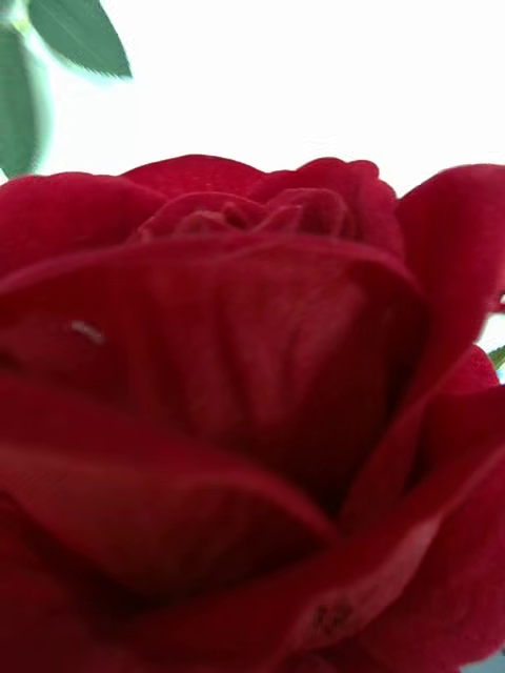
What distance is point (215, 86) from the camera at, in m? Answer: about 0.227 meters
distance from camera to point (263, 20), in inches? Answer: about 8.7 inches
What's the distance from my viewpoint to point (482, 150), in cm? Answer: about 26.1 centimeters
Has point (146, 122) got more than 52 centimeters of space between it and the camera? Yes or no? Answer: no
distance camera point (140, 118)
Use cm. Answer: about 22.6 centimeters
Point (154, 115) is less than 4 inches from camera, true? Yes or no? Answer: no
